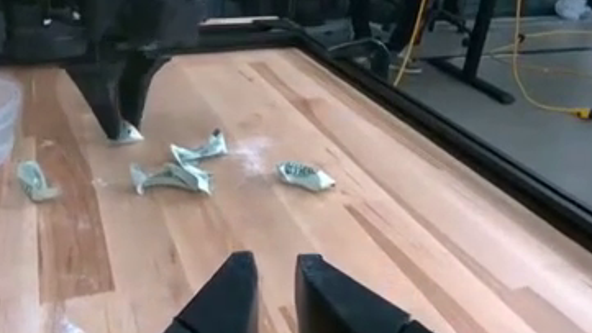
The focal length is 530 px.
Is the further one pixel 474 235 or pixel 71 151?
pixel 71 151

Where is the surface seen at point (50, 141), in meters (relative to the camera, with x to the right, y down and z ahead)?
(-0.222, -0.022, 0.457)

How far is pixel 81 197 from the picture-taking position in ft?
1.265

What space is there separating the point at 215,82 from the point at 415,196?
29.4 cm

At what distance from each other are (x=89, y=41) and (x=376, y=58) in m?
0.408

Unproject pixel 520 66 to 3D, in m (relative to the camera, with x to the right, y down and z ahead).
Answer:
(1.443, -0.646, 3.664)

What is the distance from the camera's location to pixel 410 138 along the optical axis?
53.8cm

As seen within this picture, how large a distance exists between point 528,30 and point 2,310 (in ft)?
15.077

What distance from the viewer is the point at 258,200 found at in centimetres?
40.8

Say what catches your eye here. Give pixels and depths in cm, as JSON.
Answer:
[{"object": "wood nearby", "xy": [174, 179], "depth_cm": 41.2}]

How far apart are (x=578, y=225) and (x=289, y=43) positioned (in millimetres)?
493

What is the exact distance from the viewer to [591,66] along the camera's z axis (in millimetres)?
3774

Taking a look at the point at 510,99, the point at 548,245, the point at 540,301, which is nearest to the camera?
the point at 540,301

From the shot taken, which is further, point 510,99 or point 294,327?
point 510,99

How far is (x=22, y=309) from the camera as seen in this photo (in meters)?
0.281

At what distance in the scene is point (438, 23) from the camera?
152.13 inches

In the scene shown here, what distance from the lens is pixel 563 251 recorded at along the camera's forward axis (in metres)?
0.391

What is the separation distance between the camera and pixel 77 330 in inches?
10.72
